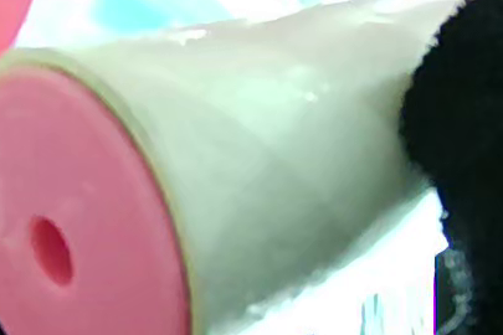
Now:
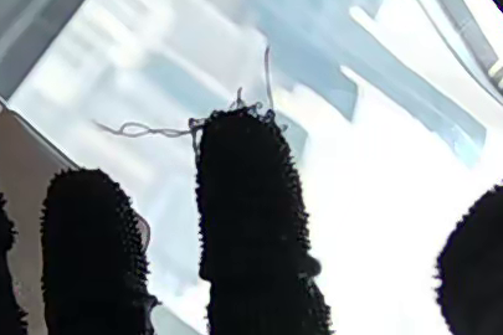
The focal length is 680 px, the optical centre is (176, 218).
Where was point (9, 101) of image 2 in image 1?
out of view
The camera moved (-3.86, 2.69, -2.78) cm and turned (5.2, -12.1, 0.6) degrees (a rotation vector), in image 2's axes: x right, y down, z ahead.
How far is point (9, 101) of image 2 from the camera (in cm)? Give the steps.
In image 1: out of view, so can't triangulate
Estimated depth ≈ 58.6 cm
